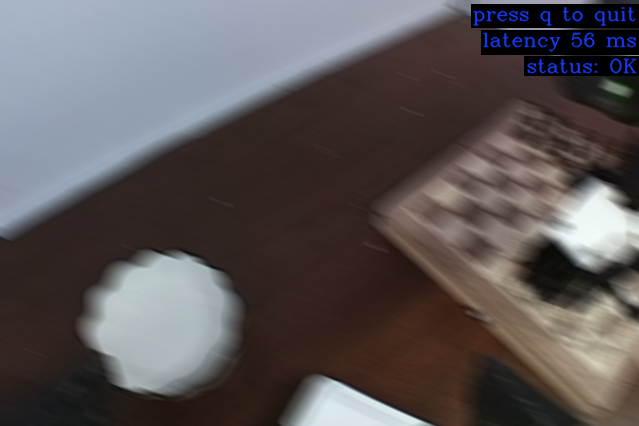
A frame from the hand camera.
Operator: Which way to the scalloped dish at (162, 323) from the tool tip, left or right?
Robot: left
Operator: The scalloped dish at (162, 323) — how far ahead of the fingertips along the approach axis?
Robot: about 20.9 cm
